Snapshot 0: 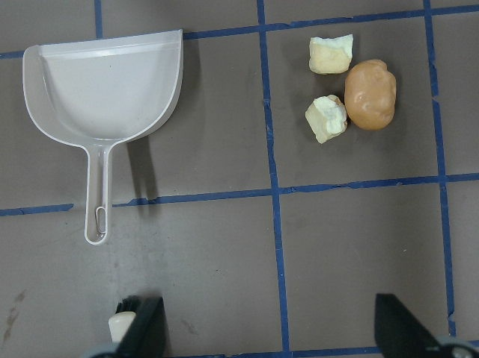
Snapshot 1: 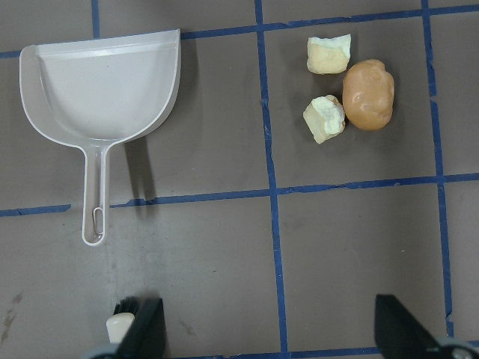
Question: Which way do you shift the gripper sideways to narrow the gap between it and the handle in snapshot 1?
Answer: Left

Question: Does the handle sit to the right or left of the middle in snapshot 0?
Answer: Left

